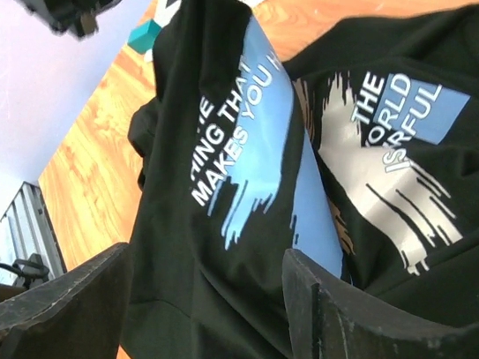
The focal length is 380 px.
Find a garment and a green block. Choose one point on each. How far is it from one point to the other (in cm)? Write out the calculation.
Garment: pixel (441, 217), depth ≈ 19.5 cm
Green block: pixel (143, 36), depth ≈ 53.1 cm
Gap across the image ≈ 33.2 cm
Depth gap = 53.1 - 19.5 = 33.6 cm
Distance = √(gap across the image² + depth gap²) = √(33.2² + 33.6²) = 47.2 cm
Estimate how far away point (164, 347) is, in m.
0.285
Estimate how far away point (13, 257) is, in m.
0.609
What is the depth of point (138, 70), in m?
0.554
